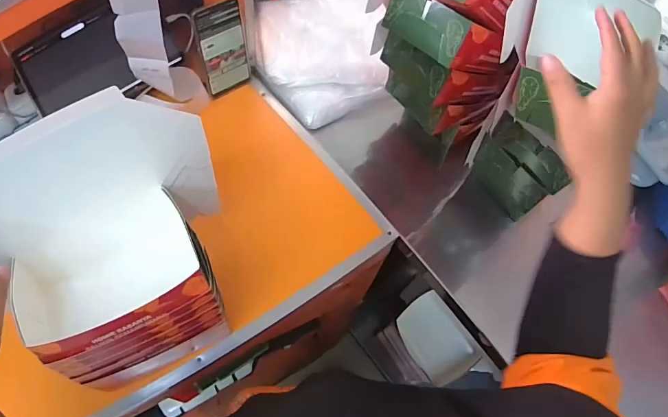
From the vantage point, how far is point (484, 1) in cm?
36.8

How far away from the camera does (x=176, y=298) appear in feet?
1.074

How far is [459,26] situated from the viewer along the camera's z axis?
408mm

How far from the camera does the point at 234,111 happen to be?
2.190 feet

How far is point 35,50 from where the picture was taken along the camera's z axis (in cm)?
50.0

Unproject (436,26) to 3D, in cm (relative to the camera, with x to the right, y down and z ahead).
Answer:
(11.9, -19.7, 42.7)

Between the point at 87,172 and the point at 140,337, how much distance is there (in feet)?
0.509

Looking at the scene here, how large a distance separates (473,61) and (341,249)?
343mm

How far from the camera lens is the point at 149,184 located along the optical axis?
0.375 m

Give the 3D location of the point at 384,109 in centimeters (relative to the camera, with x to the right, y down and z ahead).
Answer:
(9.2, -17.4, 73.6)

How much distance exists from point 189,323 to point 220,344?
0.120 m

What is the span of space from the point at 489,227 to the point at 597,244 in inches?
14.43

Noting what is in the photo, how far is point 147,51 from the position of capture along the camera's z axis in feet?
1.632

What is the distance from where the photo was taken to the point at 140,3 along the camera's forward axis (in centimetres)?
43.8

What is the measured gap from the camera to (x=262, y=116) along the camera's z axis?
0.700 metres

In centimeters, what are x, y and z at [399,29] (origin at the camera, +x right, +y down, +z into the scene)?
(8.5, -21.5, 47.8)
